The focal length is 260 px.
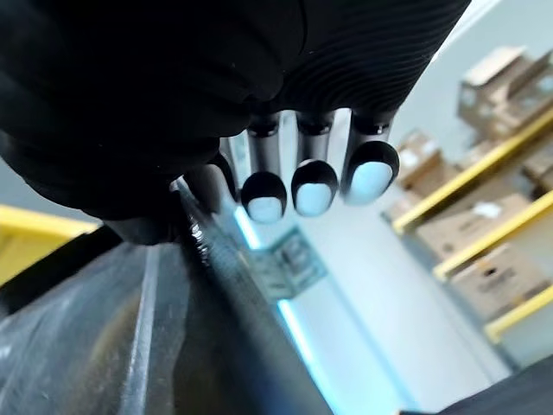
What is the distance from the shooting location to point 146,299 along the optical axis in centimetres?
12.6

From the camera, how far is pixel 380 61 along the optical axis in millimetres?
65

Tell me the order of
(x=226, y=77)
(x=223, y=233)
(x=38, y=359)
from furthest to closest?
1. (x=38, y=359)
2. (x=223, y=233)
3. (x=226, y=77)

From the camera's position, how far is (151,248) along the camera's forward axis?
141 mm

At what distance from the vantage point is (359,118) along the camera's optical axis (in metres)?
0.095

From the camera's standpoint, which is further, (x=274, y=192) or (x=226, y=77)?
(x=274, y=192)

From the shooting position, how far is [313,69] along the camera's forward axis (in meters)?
0.066

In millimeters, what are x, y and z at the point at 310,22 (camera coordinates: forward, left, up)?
(53, -8, 40)

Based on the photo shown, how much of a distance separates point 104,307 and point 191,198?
97mm

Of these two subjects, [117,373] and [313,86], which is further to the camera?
[117,373]

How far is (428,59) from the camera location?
71 millimetres

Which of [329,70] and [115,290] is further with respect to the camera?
[115,290]

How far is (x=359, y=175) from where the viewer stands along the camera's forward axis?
0.109 meters

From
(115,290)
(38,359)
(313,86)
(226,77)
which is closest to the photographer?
(226,77)

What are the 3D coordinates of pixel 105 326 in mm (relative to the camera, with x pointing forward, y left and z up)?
(132, 84, -55)

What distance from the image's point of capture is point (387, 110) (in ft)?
0.289

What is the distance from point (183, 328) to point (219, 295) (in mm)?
27

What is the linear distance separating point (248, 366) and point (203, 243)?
0.230ft

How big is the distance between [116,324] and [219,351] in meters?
0.061

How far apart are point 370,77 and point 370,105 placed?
0.014m

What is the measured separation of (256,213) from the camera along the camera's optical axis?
115mm

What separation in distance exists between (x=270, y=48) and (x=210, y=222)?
6.1 cm

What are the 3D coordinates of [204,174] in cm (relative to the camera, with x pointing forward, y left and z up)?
(8.6, 2.2, 1.4)
